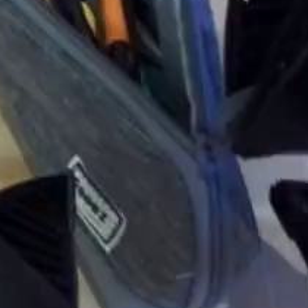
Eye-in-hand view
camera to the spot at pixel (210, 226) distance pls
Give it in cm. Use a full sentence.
The distance from the camera to the spot at pixel (210, 226) is 19.1 cm.
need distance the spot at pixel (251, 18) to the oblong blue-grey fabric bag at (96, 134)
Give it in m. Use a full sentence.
The estimated distance from the oblong blue-grey fabric bag at (96, 134) to the spot at pixel (251, 18) is 0.080 m.
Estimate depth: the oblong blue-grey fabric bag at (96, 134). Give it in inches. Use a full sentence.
Measured from the camera, the oblong blue-grey fabric bag at (96, 134) is 8.4 in away.
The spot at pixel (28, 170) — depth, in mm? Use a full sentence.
The camera sees the spot at pixel (28, 170) at a depth of 275 mm.
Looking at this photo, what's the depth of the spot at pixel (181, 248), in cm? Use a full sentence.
The spot at pixel (181, 248) appears at a camera distance of 20.1 cm.
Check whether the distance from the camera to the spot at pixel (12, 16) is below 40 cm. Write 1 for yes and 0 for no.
1
